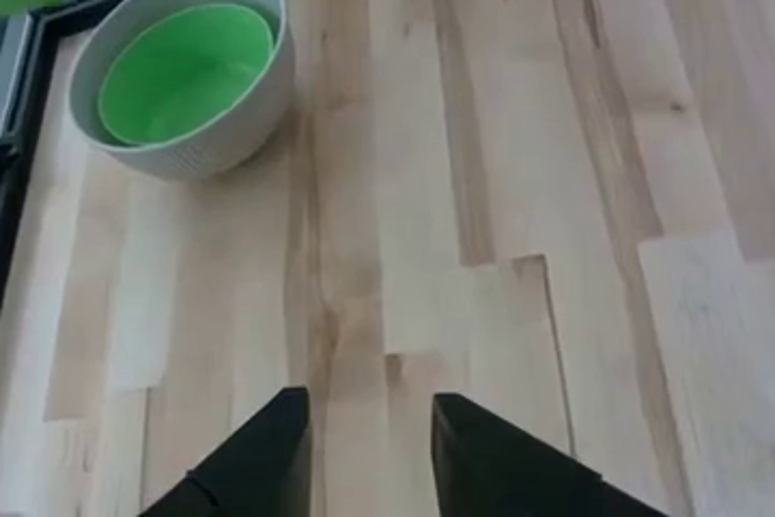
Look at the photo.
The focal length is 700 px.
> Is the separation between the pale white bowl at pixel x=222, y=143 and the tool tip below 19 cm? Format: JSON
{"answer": false}
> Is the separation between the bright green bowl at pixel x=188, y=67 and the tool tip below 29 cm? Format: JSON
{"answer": false}
